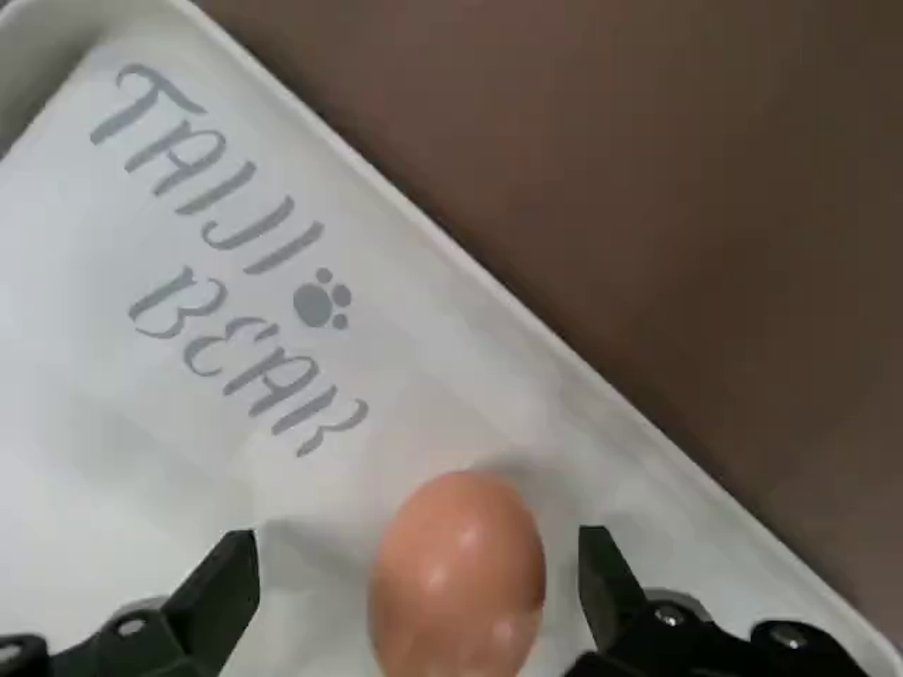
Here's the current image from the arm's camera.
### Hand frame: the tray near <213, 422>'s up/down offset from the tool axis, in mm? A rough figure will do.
up 33 mm

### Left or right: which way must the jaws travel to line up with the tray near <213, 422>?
left

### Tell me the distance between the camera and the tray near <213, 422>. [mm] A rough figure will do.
149 mm

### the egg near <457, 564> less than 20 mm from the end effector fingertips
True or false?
false

